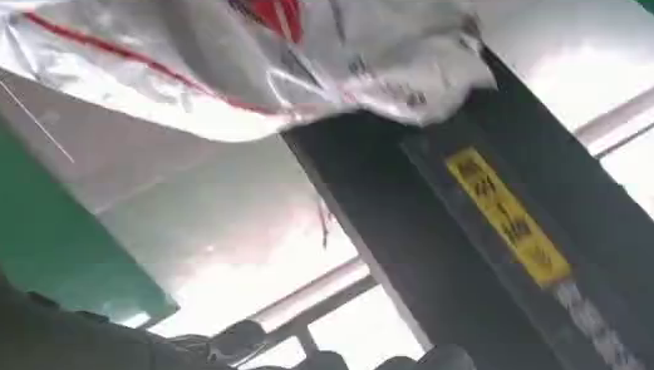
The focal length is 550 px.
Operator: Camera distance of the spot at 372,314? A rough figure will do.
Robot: The spot at 372,314 sits about 2.31 meters away.
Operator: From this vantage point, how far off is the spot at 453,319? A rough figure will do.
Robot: 0.27 meters, roughly.
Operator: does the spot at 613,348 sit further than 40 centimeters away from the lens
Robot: no
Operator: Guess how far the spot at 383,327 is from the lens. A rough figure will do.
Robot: It's 2.28 meters away.
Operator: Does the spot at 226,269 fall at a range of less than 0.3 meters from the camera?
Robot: no
